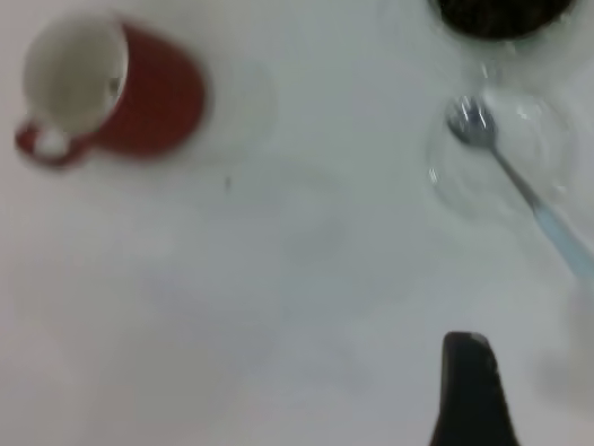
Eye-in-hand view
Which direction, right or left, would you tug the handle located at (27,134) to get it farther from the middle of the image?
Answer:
Left.
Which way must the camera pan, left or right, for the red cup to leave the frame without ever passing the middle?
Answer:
Right.
